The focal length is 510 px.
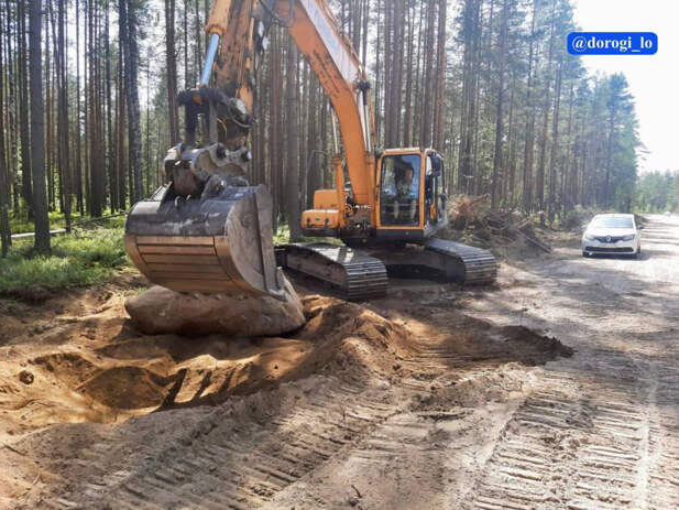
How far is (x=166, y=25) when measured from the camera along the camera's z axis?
1873 centimetres

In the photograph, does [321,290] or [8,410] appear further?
[321,290]

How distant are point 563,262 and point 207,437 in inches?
581

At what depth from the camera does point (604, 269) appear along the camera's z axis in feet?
46.7

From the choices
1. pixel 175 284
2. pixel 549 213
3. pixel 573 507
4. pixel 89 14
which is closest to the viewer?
pixel 573 507

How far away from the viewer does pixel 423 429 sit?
3.89 metres

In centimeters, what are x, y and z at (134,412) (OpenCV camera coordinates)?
(-192, 148, 477)

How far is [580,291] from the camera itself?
34.8 ft

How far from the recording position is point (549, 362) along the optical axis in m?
5.65

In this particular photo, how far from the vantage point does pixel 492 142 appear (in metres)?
35.3

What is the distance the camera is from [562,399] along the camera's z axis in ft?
14.8

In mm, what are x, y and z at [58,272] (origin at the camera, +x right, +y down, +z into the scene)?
(-5317, 334, 9627)

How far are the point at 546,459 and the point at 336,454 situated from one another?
1416mm

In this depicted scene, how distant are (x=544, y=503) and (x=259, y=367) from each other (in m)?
3.28

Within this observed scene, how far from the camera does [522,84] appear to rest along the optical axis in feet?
118

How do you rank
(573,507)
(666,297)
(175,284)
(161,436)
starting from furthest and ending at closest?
(666,297), (175,284), (161,436), (573,507)

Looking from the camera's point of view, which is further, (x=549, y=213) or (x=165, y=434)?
(x=549, y=213)

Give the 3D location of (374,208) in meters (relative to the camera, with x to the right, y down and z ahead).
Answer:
(0.76, -1.00, 11.03)

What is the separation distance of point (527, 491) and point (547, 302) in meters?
7.01

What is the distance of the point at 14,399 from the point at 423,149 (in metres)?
8.64

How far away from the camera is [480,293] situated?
34.2ft

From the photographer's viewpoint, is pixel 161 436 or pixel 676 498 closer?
pixel 676 498

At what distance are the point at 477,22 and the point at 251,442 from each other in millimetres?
32194
